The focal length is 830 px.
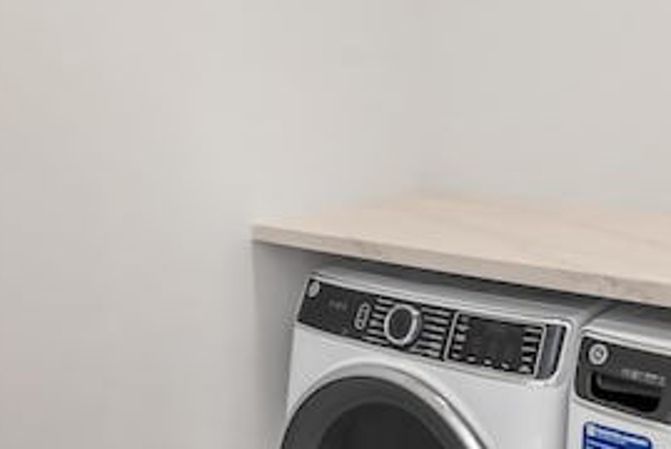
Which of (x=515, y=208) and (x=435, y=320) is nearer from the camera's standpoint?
(x=435, y=320)

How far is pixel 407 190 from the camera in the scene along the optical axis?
2.18m

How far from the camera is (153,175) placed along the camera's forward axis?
157cm

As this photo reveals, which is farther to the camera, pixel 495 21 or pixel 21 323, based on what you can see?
pixel 495 21

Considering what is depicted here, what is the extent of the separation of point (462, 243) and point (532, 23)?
28.3 inches

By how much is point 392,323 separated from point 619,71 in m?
0.82

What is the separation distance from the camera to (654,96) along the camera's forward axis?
1.80 m

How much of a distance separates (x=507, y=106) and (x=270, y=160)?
2.13ft

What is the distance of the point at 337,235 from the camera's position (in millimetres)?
1645

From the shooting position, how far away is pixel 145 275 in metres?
1.59

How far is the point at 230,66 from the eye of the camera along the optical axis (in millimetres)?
1668

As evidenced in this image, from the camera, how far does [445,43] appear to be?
2144 millimetres

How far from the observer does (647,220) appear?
5.80ft

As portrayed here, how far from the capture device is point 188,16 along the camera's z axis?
158 cm

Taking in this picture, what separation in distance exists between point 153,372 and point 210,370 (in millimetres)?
134

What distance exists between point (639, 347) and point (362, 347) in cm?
52

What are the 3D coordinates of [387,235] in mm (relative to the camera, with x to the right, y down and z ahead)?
(106, 19, 1630)

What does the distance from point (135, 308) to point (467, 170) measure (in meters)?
0.93

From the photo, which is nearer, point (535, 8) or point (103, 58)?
point (103, 58)

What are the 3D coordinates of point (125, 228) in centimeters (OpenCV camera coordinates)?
(-35, 0, 155)

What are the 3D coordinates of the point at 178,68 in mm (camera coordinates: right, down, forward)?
(-283, -293, 1580)
